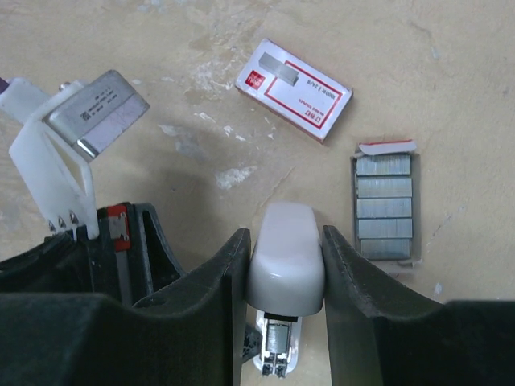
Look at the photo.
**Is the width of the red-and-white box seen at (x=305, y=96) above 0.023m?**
Yes

